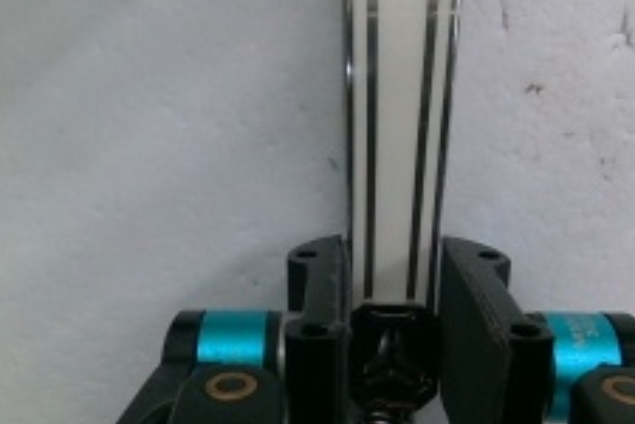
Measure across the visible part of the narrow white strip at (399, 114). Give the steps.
Actual span ≈ 1.6 cm
Endpoints: (348, 114), (450, 114)
Apparent span = 450 − 348 = 102 px
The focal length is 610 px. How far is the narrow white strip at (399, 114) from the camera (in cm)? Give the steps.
Distance = focal length × actual span ÷ apparent span = 610 × 1.6 ÷ 102 = 9.6 cm
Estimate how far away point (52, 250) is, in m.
0.11
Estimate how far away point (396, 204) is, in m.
0.09
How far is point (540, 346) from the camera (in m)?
0.07
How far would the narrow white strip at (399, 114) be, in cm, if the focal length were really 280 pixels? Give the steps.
Distance = focal length × actual span ÷ apparent span = 280 × 1.6 ÷ 102 = 4.4 cm
